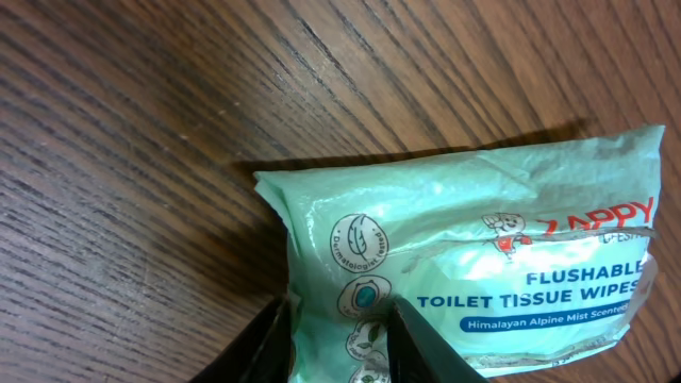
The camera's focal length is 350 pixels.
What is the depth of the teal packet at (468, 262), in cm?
10.5
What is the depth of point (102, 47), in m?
0.073
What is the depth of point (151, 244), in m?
0.089
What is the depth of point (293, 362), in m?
0.096
